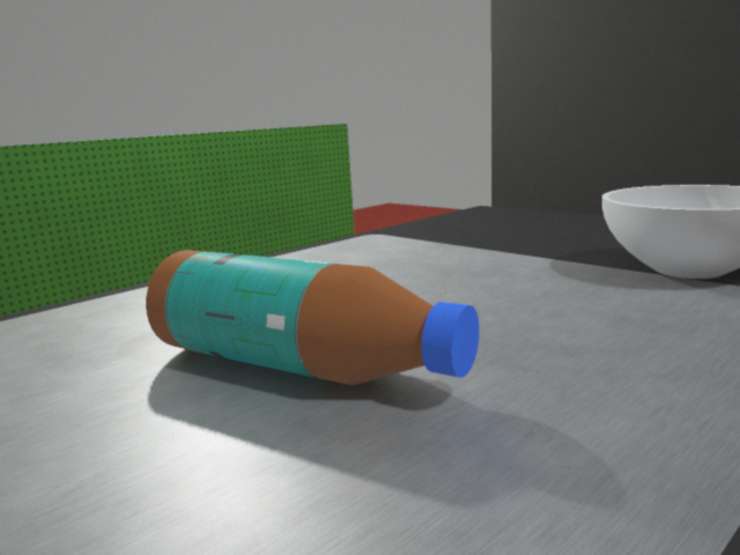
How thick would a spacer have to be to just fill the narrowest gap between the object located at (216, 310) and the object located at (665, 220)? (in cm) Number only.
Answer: 18.6
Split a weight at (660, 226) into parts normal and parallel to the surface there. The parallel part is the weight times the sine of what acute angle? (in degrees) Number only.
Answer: 76
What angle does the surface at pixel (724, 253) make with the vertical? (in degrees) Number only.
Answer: 38
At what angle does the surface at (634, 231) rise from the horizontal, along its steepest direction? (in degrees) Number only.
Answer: 67
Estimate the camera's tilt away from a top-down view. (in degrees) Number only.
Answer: 75
